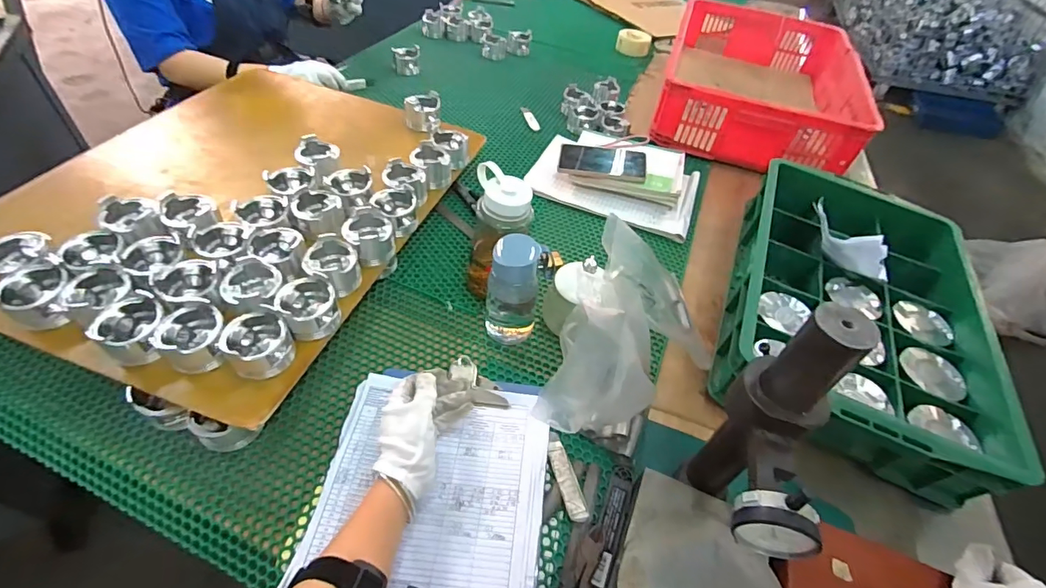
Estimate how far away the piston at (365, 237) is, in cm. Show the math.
Opposite edges: (368, 208), (368, 267)
Actual size ≈ 8.0 cm
Size in pixels = 267 − 208 = 59 px
Focal length ≈ 470 px
Depth = focal length × actual size / size in pixels = 470 × 8.0 / 59 = 63.7 cm
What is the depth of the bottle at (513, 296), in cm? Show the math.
Opposite edges: (519, 233), (506, 344)
Actual size ≈ 14.6 cm
Size in pixels = √((519 − 506)² + (344 − 233)²) = 112 px
Depth = focal length × actual size / size in pixels = 470 × 14.6 / 112 = 61.3 cm
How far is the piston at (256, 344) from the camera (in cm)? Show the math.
Opposite edges: (216, 345), (294, 345)
Actual size ≈ 8.5 cm
Size in pixels = 294 − 216 = 78 px
Depth = focal length × actual size / size in pixels = 470 × 8.5 / 78 = 51.2 cm
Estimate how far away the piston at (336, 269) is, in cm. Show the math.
Opposite edges: (310, 246), (361, 283)
Actual size ≈ 8.0 cm
Size in pixels = √((361 − 310)² + (283 − 246)²) = 63 px
Depth = focal length × actual size / size in pixels = 470 × 8.0 / 63 = 59.7 cm
